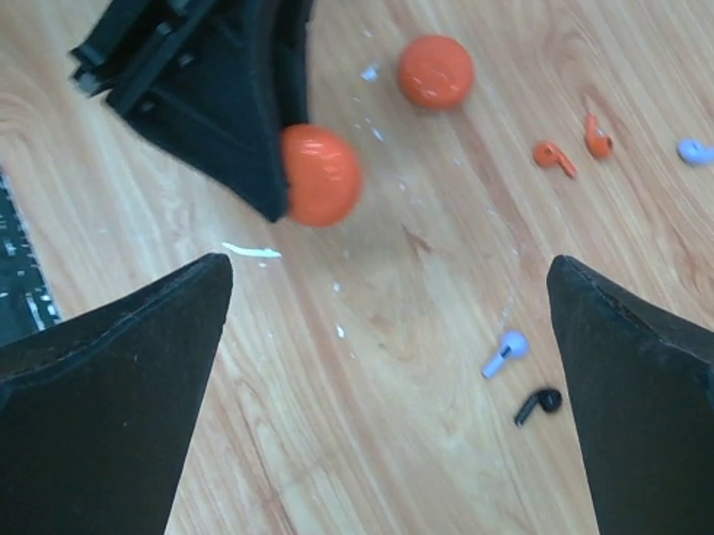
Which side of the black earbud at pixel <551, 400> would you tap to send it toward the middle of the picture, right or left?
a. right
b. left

a.

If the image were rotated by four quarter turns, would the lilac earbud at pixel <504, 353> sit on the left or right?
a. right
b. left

a.

